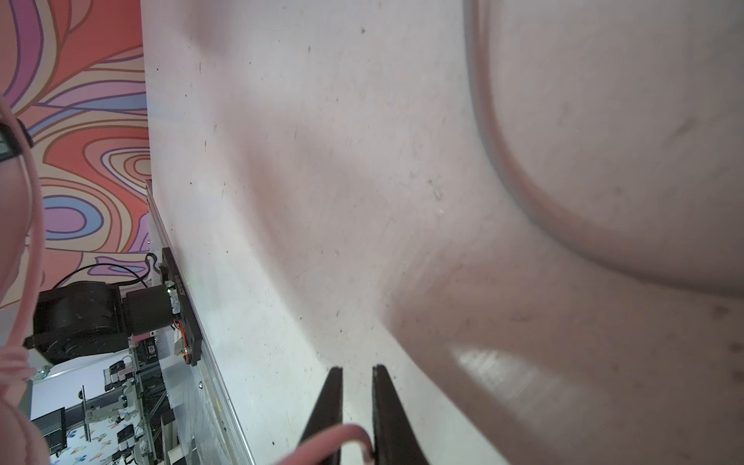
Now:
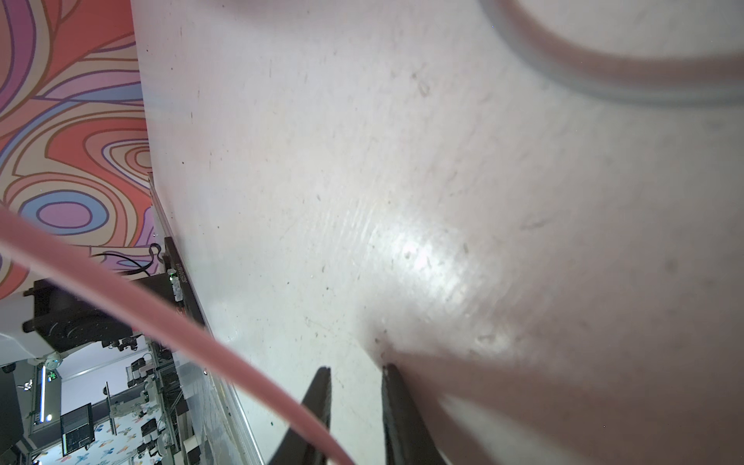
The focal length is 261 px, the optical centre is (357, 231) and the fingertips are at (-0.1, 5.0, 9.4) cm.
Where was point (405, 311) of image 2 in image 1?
[414, 363]
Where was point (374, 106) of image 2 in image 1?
[394, 194]
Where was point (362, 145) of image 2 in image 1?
[381, 221]
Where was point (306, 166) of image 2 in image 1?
[326, 222]
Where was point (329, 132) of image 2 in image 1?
[351, 202]
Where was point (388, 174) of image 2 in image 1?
[404, 251]
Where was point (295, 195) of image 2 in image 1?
[314, 244]
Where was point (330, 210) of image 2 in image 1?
[347, 265]
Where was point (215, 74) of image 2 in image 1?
[236, 117]
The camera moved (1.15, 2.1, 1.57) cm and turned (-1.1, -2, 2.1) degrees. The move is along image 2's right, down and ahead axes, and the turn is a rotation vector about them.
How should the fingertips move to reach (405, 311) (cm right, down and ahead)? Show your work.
In image 1: (414, 363)
Lens distortion: small, but non-square pixels can throw off triangulation
Depth by eye: about 8.7 cm
Right of the camera: about 1.6 cm
Down from the camera: about 2.5 cm
From the fingertips = (right, down, depth) - fingertips = (1.6, 2.5, 8.7) - (-0.1, 5.0, 9.4) = (1.7, -2.5, -0.7) cm
If I closed now, would that point be between the fingertips? no
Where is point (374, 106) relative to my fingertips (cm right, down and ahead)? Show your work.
In image 1: (394, 194)
Lens distortion: small
Without the rotation = (394, 194) rotated by (1.1, 2, -2.1) degrees = (402, 187)
Shift in y = 187 - 106 = 81 px
Pixels from centre = 187 - 231 = -44 px
Depth = (focal length * move down - pixels from centre * move ahead) / shift = (261 * 2.1 - (-44) * 1.57) / 81 = (548.1 - (-69.08)) / 81 = 617.18 / 81 = 7.6 cm
Right of the camera: about 0.5 cm
Down from the camera: about -3.4 cm
From the fingertips = (right, down, depth) - fingertips = (0.5, -3.4, 7.6) - (-0.1, 5.0, 9.4) = (0.6, -8.4, -1.8) cm
If I closed now, would that point be between the fingertips? no
